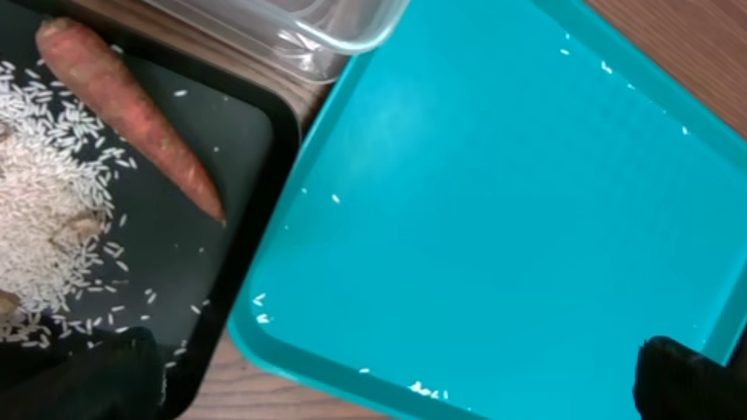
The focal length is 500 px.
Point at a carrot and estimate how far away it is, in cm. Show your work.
Pixel: (86, 65)
Endpoints: (121, 135), (153, 103)
Span in the image = √((153 - 121)² + (135 - 103)²) = 45 px
Physical span ≈ 2.2 cm
Depth = focal length · physical span / span in the image = 500 · 2.2 / 45 = 24.4 cm
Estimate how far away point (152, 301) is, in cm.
28.0
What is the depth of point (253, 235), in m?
0.29
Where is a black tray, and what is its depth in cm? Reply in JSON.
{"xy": [233, 117], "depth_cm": 28.1}
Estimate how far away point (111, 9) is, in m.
0.26
